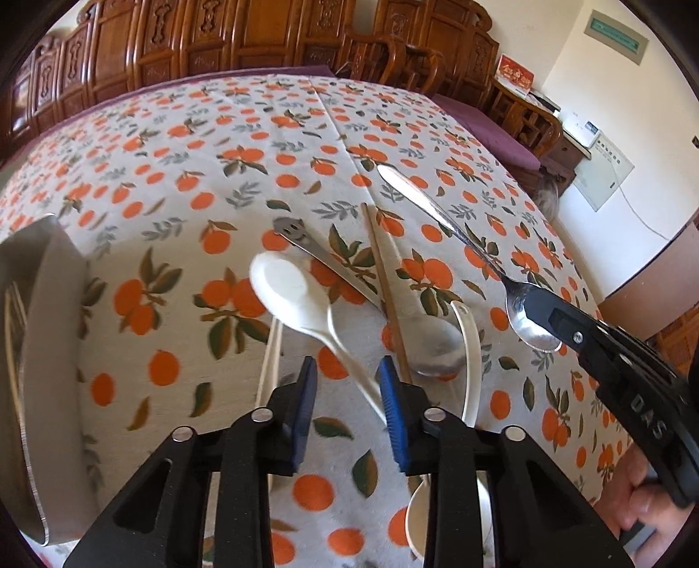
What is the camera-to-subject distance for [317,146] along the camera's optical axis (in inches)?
10.18

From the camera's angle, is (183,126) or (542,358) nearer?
(542,358)

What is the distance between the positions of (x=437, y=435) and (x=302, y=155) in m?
0.265

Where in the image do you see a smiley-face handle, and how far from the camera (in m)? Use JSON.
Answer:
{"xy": [291, 227], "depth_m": 0.189}

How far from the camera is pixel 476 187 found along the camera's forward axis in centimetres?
29.5

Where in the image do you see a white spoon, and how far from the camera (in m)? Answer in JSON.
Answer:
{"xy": [284, 284], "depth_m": 0.137}

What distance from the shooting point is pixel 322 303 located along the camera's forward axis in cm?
13.5

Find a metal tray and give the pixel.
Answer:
(44, 350)

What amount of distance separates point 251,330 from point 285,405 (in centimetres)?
7.3

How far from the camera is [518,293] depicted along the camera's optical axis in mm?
128

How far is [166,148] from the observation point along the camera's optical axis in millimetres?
216

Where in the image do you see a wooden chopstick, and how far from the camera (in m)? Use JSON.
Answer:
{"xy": [385, 284], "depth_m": 0.178}

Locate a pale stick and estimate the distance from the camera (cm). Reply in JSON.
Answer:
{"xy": [276, 349], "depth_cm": 14.4}

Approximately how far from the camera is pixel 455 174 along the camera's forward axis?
29.6 cm

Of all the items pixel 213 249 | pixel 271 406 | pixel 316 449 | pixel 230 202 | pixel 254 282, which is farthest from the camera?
pixel 230 202

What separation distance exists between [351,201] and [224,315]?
14.1 cm

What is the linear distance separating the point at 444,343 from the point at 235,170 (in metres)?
0.226

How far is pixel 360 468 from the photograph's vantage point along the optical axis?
0.121 meters

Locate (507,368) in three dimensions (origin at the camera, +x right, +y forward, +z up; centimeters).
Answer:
(11.8, 17.1, -5.3)

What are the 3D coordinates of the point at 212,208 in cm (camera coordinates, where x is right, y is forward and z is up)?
(-10.8, 18.5, 7.0)

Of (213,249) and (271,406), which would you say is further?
(213,249)

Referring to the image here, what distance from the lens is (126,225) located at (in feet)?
0.520
